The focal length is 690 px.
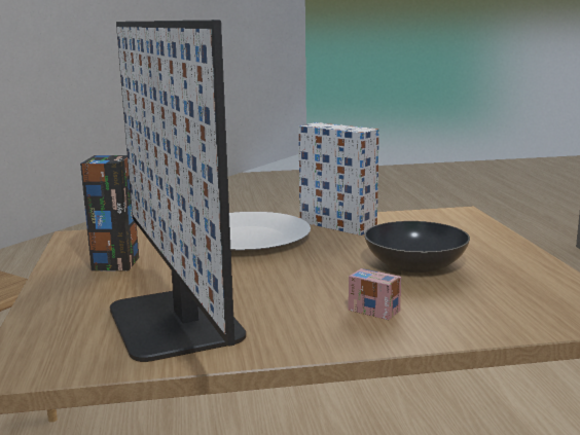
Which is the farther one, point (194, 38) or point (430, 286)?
point (430, 286)

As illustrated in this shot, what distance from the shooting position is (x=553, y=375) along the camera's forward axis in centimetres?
242.1

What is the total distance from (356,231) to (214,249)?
0.730 m

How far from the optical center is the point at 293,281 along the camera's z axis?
4.013 feet

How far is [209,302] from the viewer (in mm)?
834

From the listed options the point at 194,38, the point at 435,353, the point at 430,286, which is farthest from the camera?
the point at 430,286

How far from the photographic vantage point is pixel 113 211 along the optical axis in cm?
125.5

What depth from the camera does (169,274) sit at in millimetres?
1268

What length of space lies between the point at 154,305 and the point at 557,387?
1.734m

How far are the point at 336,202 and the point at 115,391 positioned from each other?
73.0 cm

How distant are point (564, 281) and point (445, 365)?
36.8 cm

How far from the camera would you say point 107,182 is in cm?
124.1

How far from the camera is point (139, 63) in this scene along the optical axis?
1.046m

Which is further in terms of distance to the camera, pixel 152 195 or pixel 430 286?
pixel 430 286

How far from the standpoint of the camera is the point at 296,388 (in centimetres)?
236.9

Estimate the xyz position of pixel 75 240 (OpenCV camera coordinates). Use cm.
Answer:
(-45.8, 4.8, 147.5)

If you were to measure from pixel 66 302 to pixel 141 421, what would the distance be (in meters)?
1.163

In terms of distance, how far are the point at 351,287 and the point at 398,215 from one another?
567 millimetres

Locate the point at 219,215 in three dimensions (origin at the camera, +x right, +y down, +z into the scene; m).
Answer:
(-0.076, -0.002, 0.746)

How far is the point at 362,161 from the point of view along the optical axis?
4.682 feet

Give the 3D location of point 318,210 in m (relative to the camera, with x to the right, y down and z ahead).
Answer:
(0.063, -0.016, 1.531)

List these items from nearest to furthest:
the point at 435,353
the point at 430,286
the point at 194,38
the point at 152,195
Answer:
the point at 194,38 → the point at 435,353 → the point at 152,195 → the point at 430,286

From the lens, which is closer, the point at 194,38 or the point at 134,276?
the point at 194,38
